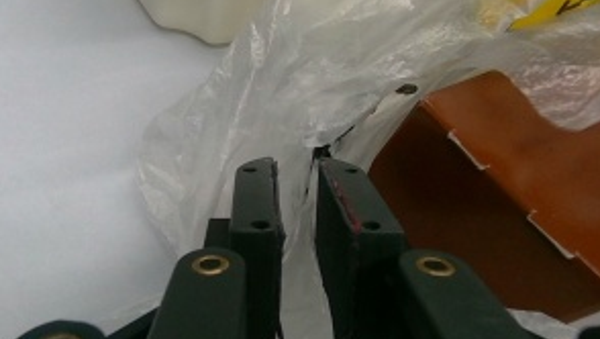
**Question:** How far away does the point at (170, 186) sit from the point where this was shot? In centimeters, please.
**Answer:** 11.0cm

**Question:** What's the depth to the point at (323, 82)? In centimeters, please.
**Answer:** 10.7cm

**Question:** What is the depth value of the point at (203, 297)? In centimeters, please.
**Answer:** 6.0cm

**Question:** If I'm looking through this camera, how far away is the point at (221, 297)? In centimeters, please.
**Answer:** 6.0cm

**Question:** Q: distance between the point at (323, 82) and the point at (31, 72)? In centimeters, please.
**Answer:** 9.8cm

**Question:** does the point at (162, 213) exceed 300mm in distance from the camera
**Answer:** nope

